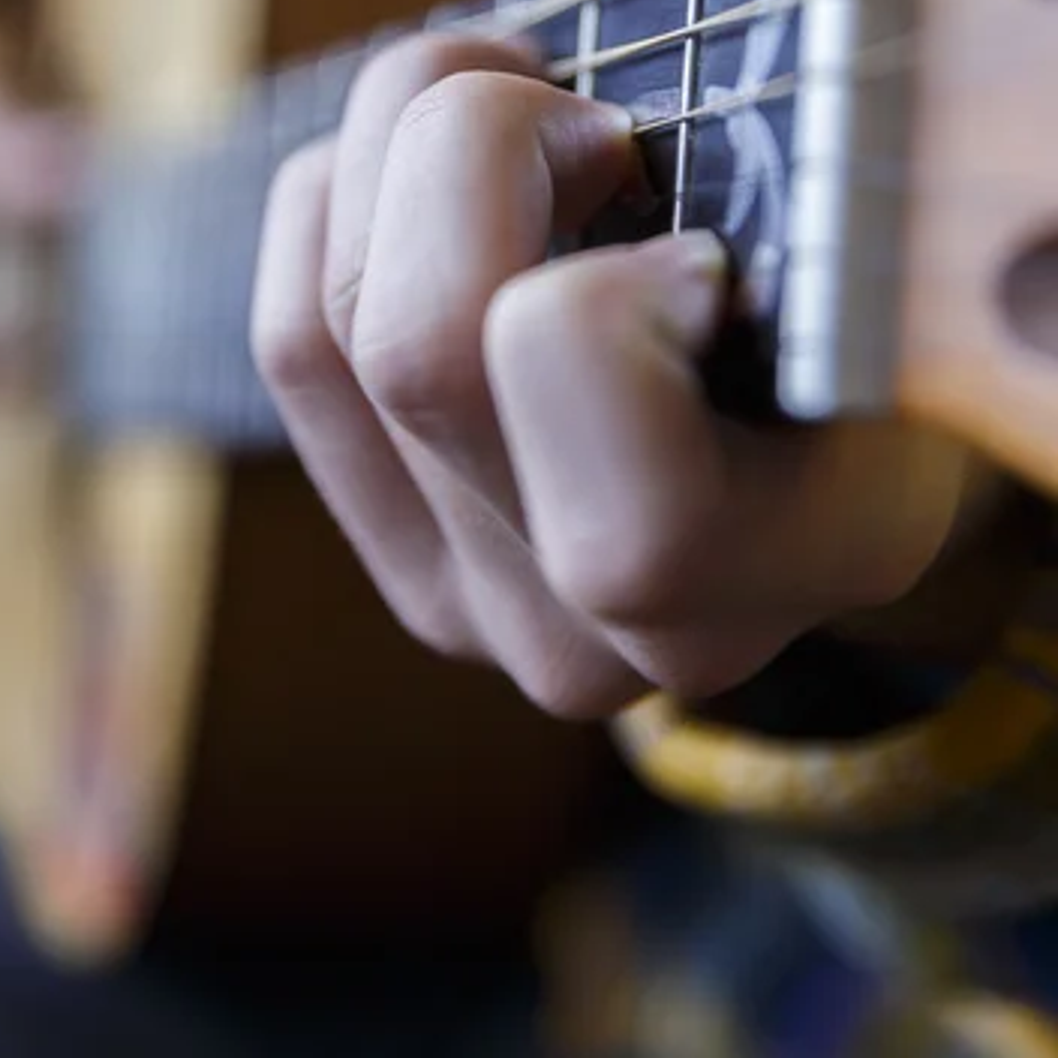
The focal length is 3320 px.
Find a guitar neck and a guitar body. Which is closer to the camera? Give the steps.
Guitar neck: pixel (587, 40), depth ≈ 39.3 cm
Guitar body: pixel (172, 554), depth ≈ 64.5 cm
Comparison: 39.3 < 64.5
Closer to the camera: guitar neck
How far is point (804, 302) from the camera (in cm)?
33.4
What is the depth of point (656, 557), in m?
0.341
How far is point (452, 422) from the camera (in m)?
0.365
